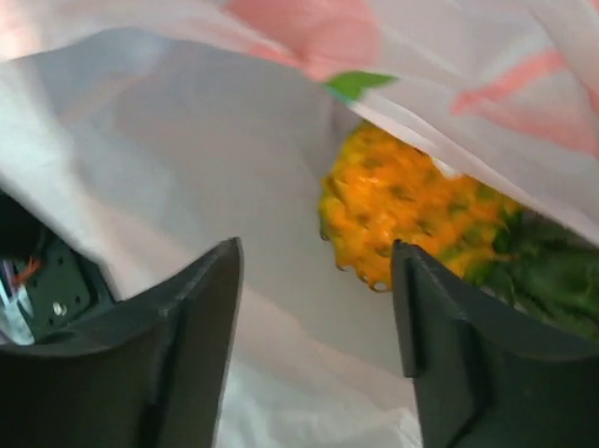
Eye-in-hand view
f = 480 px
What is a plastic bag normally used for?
It is normally used for carrying or holding items such as shopping.

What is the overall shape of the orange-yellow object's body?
Rounded, with a bumpy surface

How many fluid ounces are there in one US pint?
16 fluid ounces

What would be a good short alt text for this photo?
A gripper reaches toward a bumpy orange-yellow object with green leaves in a white plastic bag.

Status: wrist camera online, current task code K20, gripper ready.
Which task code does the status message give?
The current task code is K20.

Is the camera more than 49 centimeters away from the pineapple near [404, 216]?
no

